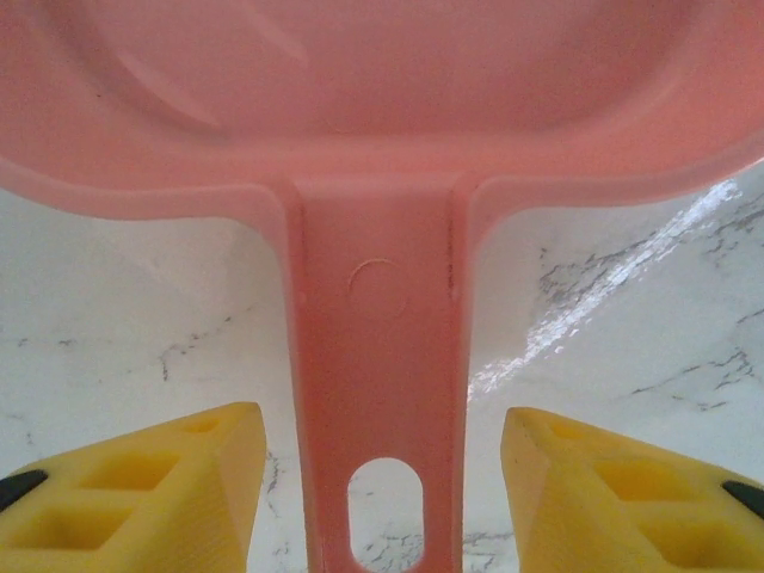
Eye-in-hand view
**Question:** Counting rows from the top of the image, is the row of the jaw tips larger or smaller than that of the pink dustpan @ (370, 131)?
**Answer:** Larger.

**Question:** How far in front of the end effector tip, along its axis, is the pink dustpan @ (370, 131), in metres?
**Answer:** 0.025

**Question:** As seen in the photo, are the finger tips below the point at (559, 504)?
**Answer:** No.

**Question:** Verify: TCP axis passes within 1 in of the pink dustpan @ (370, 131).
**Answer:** No.

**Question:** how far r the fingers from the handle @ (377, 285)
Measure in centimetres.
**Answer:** 3.7

